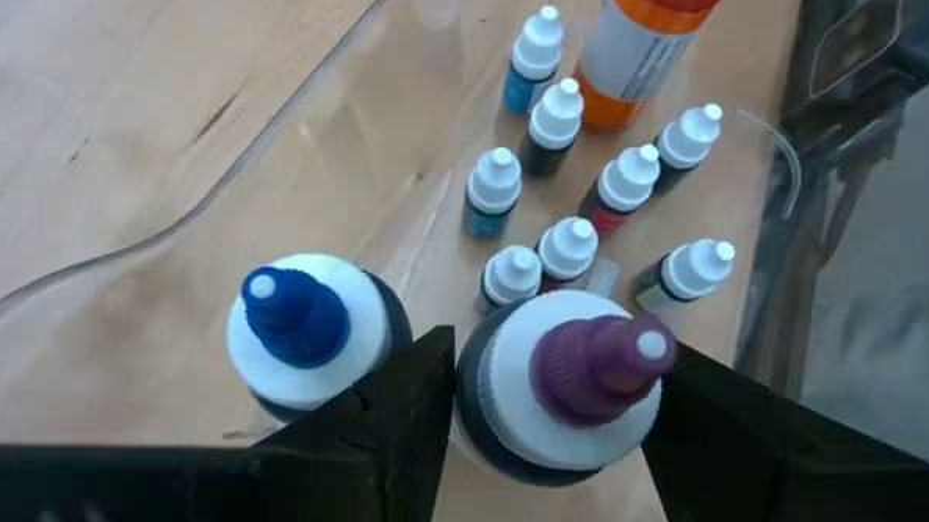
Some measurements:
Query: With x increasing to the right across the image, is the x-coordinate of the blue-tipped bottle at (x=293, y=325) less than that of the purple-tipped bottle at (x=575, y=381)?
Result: Yes
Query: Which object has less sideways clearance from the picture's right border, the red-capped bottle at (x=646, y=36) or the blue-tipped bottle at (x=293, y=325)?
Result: The red-capped bottle
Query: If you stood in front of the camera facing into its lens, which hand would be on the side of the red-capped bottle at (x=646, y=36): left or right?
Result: Left
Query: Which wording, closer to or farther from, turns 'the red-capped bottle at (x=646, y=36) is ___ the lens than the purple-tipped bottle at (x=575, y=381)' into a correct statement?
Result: Farther from
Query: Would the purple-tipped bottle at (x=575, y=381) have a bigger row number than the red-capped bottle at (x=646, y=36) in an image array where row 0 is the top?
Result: Yes
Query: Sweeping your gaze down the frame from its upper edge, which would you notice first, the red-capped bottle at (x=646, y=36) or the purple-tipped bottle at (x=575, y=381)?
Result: The red-capped bottle
